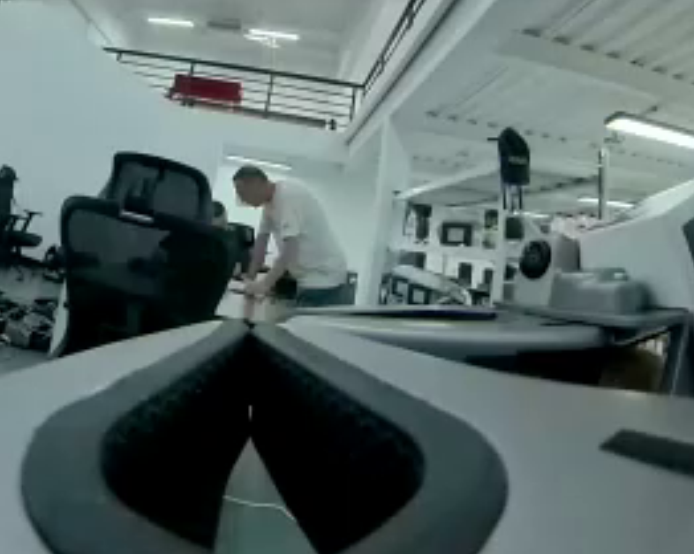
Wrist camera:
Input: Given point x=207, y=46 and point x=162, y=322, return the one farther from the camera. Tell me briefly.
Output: point x=207, y=46
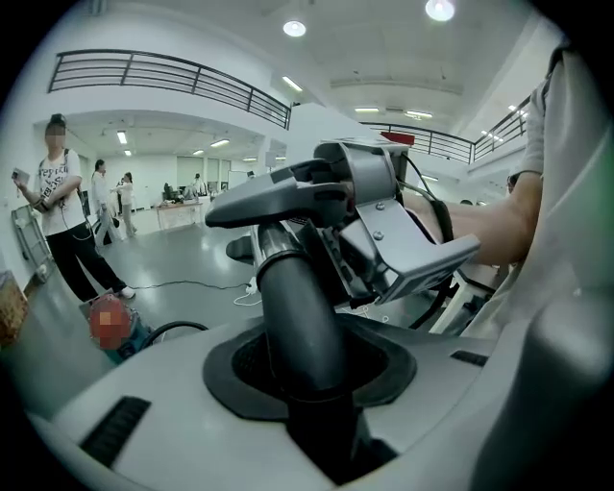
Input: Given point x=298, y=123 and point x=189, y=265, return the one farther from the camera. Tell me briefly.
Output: point x=298, y=123
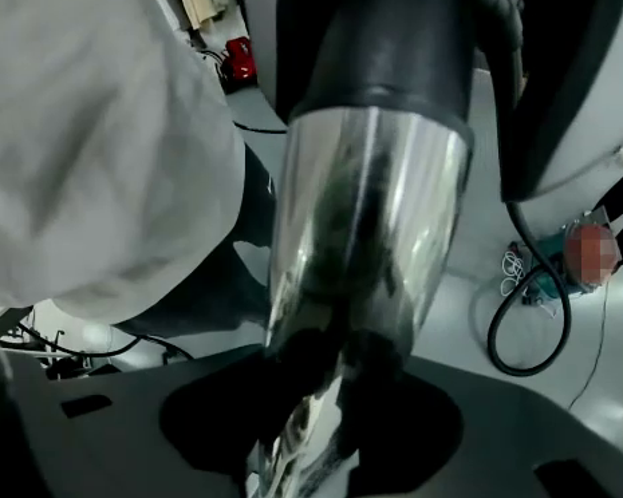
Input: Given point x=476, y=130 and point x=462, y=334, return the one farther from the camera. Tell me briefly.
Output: point x=476, y=130
